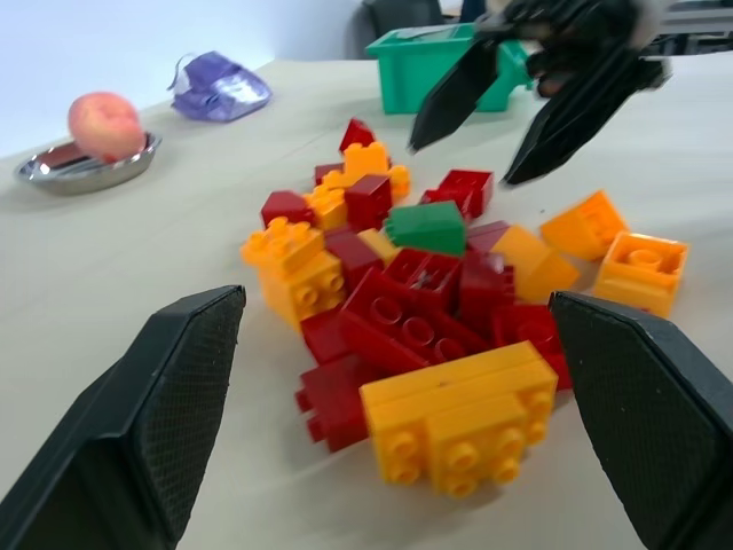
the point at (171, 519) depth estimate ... 0.07 meters.
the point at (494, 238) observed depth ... 0.25 meters.
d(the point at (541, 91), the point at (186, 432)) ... 0.24 meters.
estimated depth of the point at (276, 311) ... 0.25 meters.
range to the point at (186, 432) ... 0.07 meters.
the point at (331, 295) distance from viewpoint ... 0.22 meters.
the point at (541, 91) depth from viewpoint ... 0.24 meters.
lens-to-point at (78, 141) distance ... 0.46 meters.
